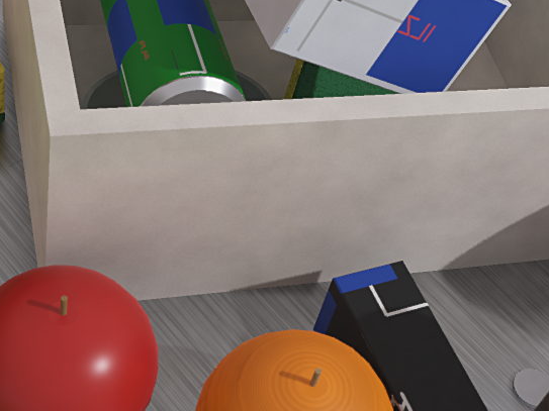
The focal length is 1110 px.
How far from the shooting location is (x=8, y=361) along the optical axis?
42.1 cm

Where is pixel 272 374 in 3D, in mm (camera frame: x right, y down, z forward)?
(-1, 65, 429)

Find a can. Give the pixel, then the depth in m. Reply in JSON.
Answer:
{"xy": [166, 40], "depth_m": 0.506}

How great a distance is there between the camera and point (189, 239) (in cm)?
49.9

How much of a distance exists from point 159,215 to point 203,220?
0.84 inches

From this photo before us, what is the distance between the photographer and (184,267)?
51.5 cm

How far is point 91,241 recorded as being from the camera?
48.2cm

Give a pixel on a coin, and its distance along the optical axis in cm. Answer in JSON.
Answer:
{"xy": [531, 386], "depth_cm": 53.5}

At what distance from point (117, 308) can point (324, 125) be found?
112mm

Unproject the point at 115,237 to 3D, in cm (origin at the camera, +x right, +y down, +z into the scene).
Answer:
(-6.9, 1.4, 48.4)

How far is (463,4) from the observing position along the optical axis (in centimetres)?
47.4

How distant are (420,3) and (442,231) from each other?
0.126m

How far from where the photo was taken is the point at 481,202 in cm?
53.1

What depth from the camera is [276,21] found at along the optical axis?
0.459 metres

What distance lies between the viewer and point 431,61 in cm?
49.0
